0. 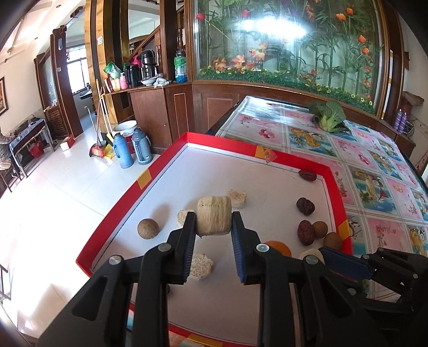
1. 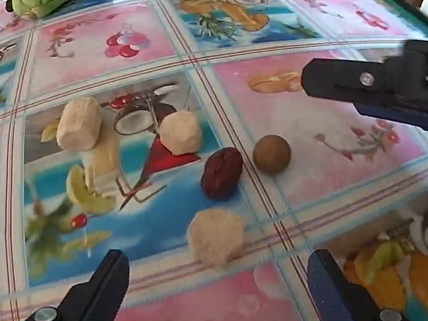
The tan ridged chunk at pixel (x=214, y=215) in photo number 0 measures 23 millimeters across.
